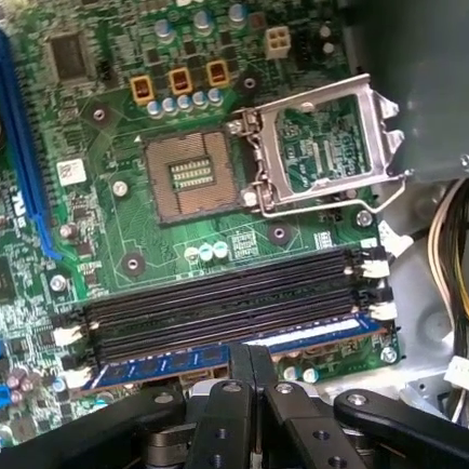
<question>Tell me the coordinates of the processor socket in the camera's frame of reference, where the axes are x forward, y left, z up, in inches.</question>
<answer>[8.3, 0.5, 1.3]</answer>
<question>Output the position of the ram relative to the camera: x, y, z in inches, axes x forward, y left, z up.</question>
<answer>[7.8, 0.4, -2.1]</answer>
